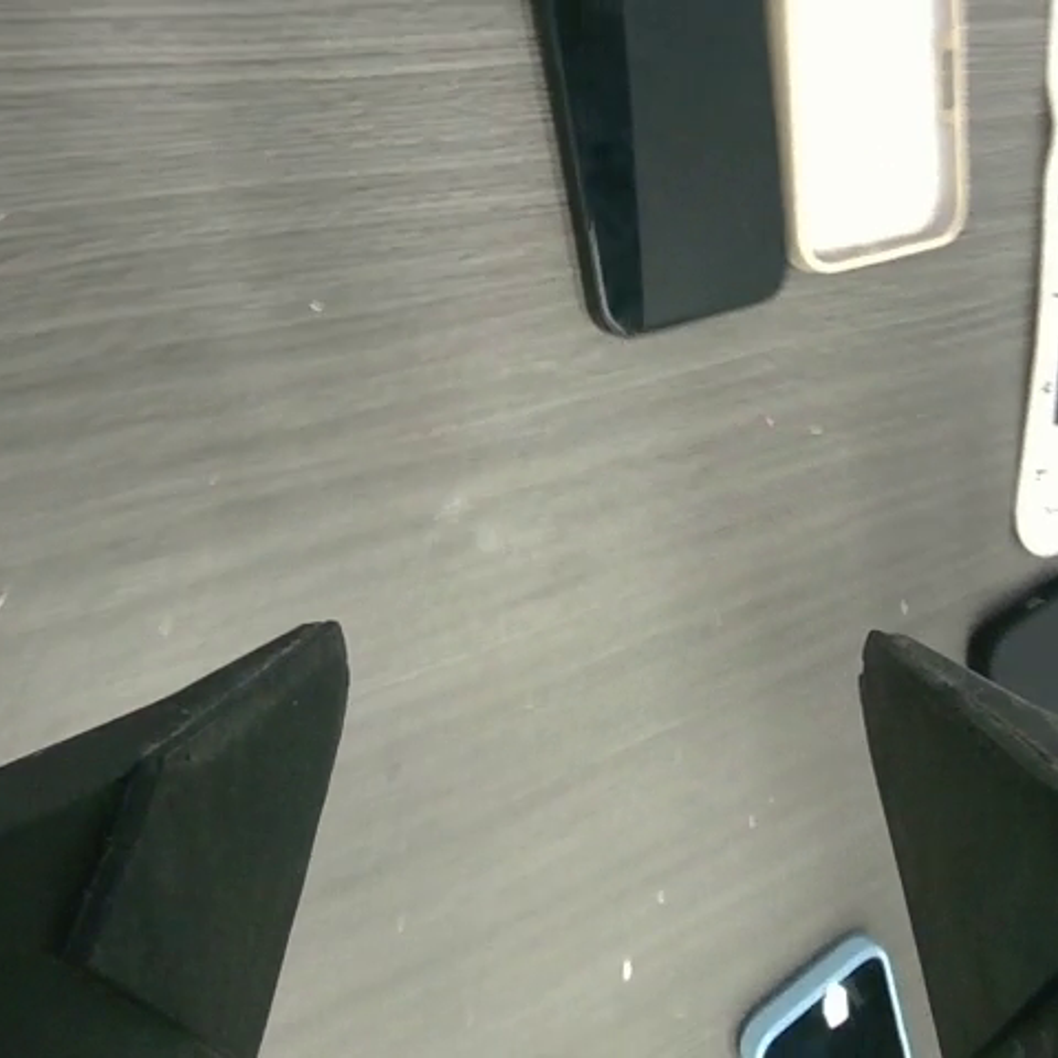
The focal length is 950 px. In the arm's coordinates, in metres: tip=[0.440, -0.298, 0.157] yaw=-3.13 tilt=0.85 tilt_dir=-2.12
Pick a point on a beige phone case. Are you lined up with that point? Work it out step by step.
Beige phone case: at (867, 54)
Going straight down, the gripper lands at: (356, 523)
Error right in the picture: about 0.170 m
Error up in the picture: about 0.142 m
Picture right, in the arm's axes = (cos(yaw), sin(yaw)) = (cos(-3.13), sin(-3.13)) = (-1.000, -0.012)
Picture up, in the arm's axes = (-sin(yaw), cos(yaw)) = (0.012, -1.000)
Move = error right * picture right + error up * picture up = 0.170 * (-1.000, -0.012) + 0.142 * (0.012, -1.000) = (-0.168, -0.144) m
Goal = tip + move = (0.440, -0.298) + (-0.168, -0.144) = (0.272, -0.442) m
Length of the move = sqrt((-0.168)^2 + (-0.144)^2) = 0.221 m
Lined up (within 0.02 m)? 0.221 >= 0.02, so no
